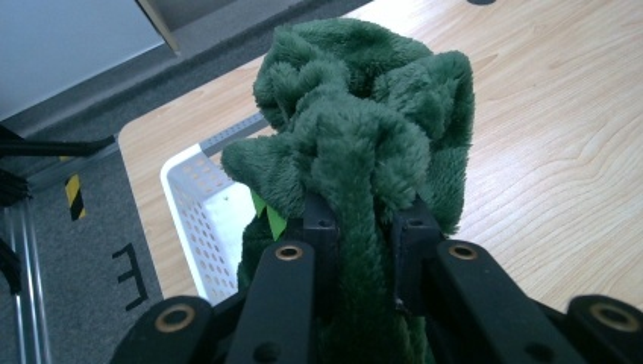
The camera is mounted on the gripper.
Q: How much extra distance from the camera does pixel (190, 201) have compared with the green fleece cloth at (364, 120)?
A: Around 26.1 centimetres.
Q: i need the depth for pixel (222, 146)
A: Around 33.1 centimetres.
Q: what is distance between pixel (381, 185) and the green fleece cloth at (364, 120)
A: Around 1.7 centimetres.
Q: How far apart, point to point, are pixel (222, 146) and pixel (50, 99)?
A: Around 132.2 centimetres.
